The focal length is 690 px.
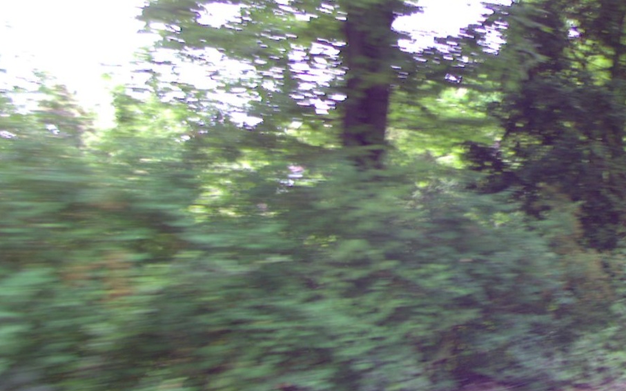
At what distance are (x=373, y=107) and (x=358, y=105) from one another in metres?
0.23

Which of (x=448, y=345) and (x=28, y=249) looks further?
(x=448, y=345)

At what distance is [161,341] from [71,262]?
33.4 inches

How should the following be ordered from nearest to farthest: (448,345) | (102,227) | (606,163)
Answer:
(102,227)
(448,345)
(606,163)

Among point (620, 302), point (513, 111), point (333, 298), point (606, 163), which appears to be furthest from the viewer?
point (513, 111)

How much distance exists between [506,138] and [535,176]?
687mm

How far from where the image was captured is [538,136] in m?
8.69

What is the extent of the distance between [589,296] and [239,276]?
201 inches

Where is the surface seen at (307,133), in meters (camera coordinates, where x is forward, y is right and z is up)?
(7.62, -0.03, 0.65)

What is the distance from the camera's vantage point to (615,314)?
6.98m

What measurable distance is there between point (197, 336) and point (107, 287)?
0.97 metres

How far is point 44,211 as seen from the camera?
394 centimetres

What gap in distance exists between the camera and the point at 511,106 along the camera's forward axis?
322 inches

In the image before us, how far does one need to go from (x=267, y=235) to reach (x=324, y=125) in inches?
116

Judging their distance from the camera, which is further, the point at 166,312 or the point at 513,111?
the point at 513,111

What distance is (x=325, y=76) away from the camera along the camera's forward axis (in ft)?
12.6

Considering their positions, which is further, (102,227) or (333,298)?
(333,298)

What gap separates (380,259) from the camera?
15.5ft

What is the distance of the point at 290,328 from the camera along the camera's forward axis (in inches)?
167

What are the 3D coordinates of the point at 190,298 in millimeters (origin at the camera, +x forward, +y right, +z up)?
(4264, -727, -606)

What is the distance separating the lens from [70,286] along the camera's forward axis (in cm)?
387

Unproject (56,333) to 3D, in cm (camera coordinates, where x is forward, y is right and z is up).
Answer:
(387, -135, -72)

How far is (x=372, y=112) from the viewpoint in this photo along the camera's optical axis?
22.7 feet
